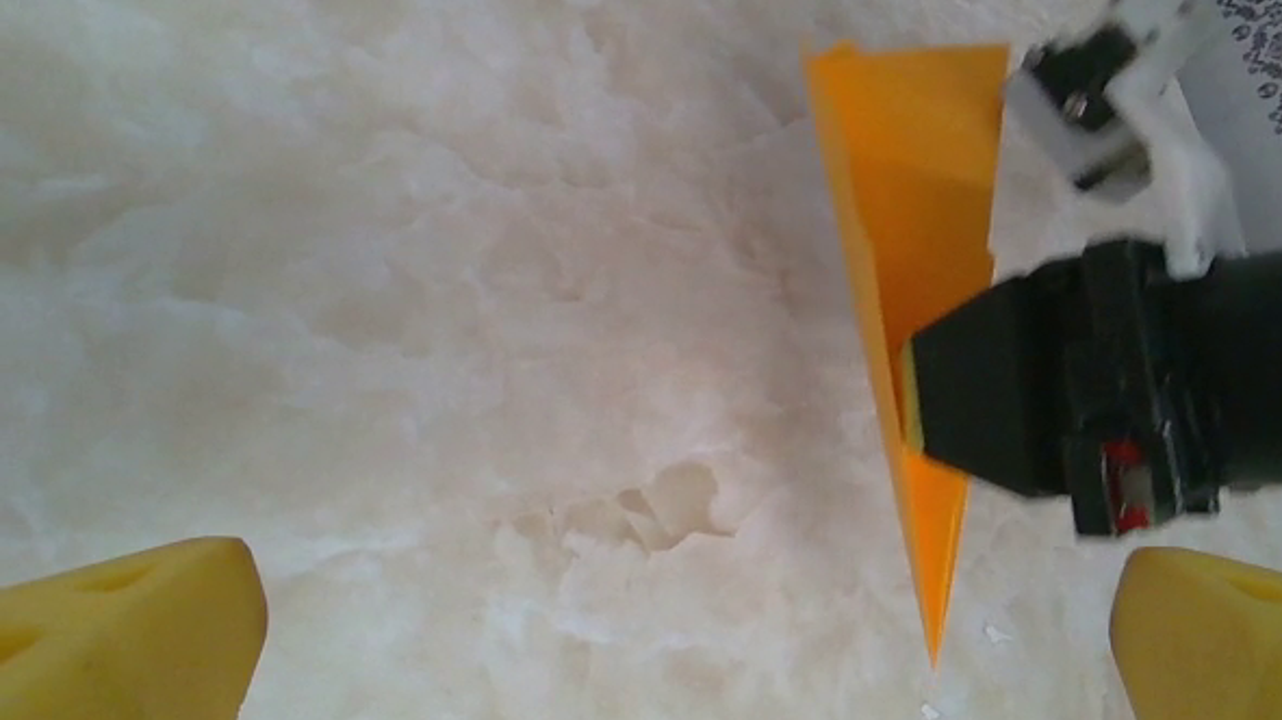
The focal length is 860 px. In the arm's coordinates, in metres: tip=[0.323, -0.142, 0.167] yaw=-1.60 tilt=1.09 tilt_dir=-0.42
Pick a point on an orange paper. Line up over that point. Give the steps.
Orange paper: at (907, 122)
Going straight down, the gripper lands at: (304, 669)
Error right in the image ≈ 0.122 m
Error up in the image ≈ 0.158 m
Image right, in the arm's axes = (cos(yaw), sin(yaw)) = (cos(-1.60), sin(-1.60)) = (-0.029, -1.000)
Image up, in the arm's axes = (-sin(yaw), cos(yaw)) = (1.000, -0.029)
Move = error right · image right + error up · image up = 0.122 · (-0.029, -1.000) + 0.158 · (1.000, -0.029) = (0.154, -0.127) m
Goal = tip + move = (0.323, -0.142) + (0.154, -0.127) = (0.477, -0.269) m
Length of the move = √(0.154² + (-0.127)²) = 0.200 m
Lined up before moving (within 0.02 m)? 0.200 ≥ 0.02, so no
